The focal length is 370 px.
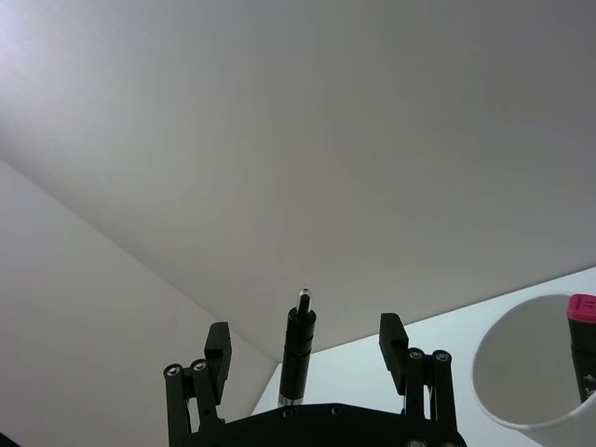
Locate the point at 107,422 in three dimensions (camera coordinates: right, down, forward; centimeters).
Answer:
(-39.4, 41.5, 76.0)

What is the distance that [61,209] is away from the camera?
2.824 feet

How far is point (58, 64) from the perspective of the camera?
0.51 meters

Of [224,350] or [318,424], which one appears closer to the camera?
[318,424]

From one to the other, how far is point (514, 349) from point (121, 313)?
0.81 m

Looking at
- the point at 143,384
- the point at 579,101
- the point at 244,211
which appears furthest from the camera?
the point at 143,384

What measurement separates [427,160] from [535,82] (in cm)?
11.0

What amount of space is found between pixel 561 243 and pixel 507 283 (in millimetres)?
85

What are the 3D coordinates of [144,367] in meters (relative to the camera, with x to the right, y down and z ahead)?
(-0.340, 0.323, 0.819)

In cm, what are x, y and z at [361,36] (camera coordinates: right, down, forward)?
(5.5, -15.7, 30.6)

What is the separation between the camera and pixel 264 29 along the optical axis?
33.8 centimetres

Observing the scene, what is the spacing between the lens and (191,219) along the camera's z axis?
64.2 centimetres

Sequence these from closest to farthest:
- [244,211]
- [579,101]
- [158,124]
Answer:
[579,101] → [158,124] → [244,211]

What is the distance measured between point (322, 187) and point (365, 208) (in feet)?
0.19

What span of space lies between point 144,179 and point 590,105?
590mm

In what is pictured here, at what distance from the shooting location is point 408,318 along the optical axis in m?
0.56

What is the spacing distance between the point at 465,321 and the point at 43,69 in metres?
0.69

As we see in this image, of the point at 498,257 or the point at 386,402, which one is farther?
the point at 386,402

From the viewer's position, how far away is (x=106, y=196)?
0.73 metres

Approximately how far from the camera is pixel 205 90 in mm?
424

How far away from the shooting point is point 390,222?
44.1 cm

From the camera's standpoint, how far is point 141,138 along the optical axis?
0.54 metres

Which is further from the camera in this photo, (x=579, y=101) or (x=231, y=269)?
(x=231, y=269)
